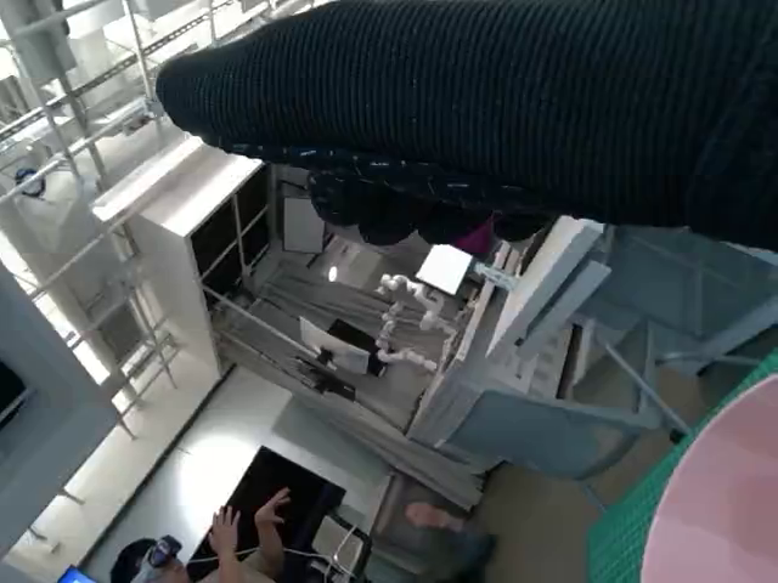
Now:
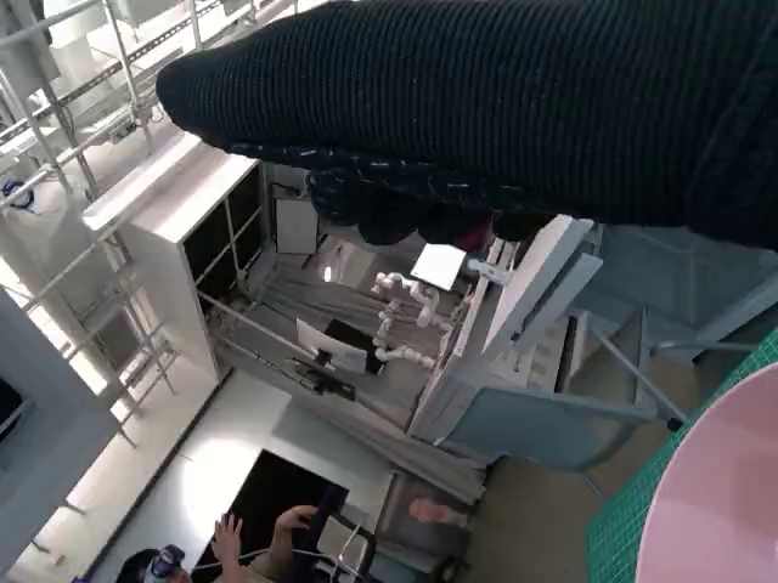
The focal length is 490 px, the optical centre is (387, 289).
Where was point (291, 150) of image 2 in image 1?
on the gripper
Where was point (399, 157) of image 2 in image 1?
on the gripper
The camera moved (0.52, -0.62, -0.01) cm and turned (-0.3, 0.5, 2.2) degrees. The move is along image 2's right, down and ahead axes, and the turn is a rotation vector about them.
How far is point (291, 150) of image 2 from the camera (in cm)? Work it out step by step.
In image 1: it moves with the camera, so can't triangulate
Estimated depth ≈ 8.5 cm
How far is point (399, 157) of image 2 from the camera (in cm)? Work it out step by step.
In image 1: it moves with the camera, so can't triangulate
Estimated depth ≈ 7.7 cm
